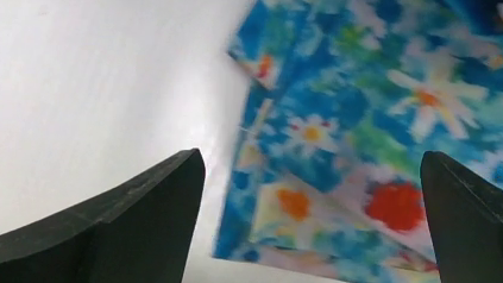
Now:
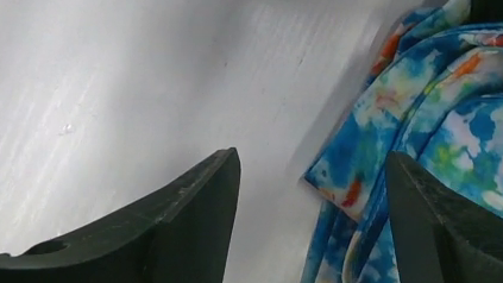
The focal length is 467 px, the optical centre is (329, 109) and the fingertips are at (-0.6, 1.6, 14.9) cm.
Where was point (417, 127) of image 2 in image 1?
[323, 9]
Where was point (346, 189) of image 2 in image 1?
[258, 62]
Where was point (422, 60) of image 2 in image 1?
out of view
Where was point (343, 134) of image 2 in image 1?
[253, 15]
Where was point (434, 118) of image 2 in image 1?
[339, 0]
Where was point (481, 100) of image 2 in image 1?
out of view
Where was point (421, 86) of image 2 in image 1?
out of view
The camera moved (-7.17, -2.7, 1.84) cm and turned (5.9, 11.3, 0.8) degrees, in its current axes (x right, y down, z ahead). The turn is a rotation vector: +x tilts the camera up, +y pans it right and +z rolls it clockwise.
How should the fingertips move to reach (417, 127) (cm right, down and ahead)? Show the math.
Match in image 1: (323, 9)
Lens distortion: small
Corrected for the turn = (323, 9) rotated by (-5.9, -11.3, -0.8) degrees = (229, 58)
Parallax in x = 229 − 417 = -188 px
Pixels from centre = 229 − 329 = -100 px
Depth = (focal length × move right − pixels from centre × move ahead) ÷ parallax = (467 × (-7.17) − (-100) × 1.84) ÷ (-188) = (-3348.39 − (-184)) ÷ (-188) = -3164.39 ÷ (-188) = 16.8 cm
Right of the camera = (x − centre x) × depth ÷ focal length = (417 − 329) × 16.8 ÷ 467 = 3.2 cm
Down from the camera = (y − centre y) × depth ÷ focal length = (127 − 109) × 16.8 ÷ 467 = 0.6 cm
Offset = (right, down, depth) − fingertips = (3.2, 0.6, 16.8) − (-0.6, 1.6, 14.9) = (3.8, -1.0, 1.9) cm
Between the fingers? no
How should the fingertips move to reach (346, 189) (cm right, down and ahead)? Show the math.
Match in image 1: (258, 62)
Lens distortion: small
Corrected for the turn = (258, 62) rotated by (-5.9, -11.3, -0.8) degrees = (160, 111)
Parallax in x = 160 − 346 = -186 px
Pixels from centre = 160 − 329 = -169 px
Depth = (focal length × move right − pixels from centre × move ahead) ÷ parallax = (467 × (-7.17) − (-169) × 1.84) ÷ (-186) = (-3348.39 − (-310.96)) ÷ (-186) = -3037.43 ÷ (-186) = 16.3 cm
Right of the camera = (x − centre x) × depth ÷ focal length = (346 − 329) × 16.3 ÷ 467 = 0.6 cm
Down from the camera = (y − centre y) × depth ÷ focal length = (189 − 109) × 16.3 ÷ 467 = 2.8 cm
Offset = (right, down, depth) − fingertips = (0.6, 2.8, 16.3) − (-0.6, 1.6, 14.9) = (1.2, 1.2, 1.4) cm
Between the fingers? no
